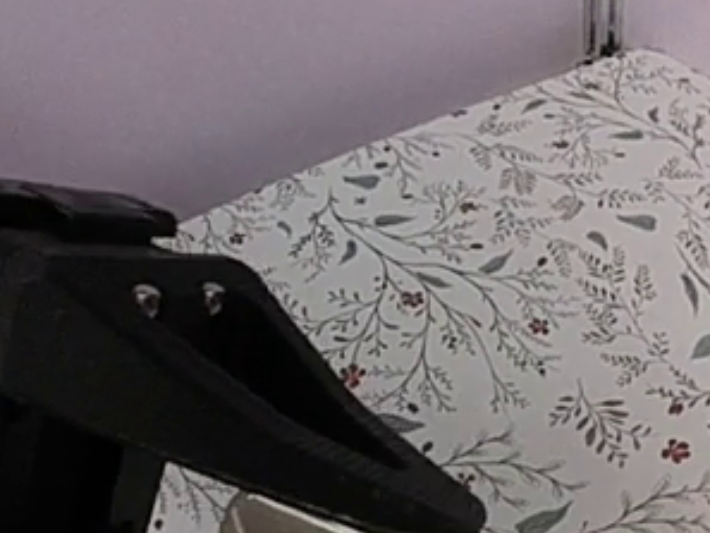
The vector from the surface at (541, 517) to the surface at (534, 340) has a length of 5.2 inches.
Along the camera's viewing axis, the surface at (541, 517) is 16.5 inches out.
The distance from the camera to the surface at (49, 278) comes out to 4.5 inches.
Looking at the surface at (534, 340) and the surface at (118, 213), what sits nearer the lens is the surface at (118, 213).
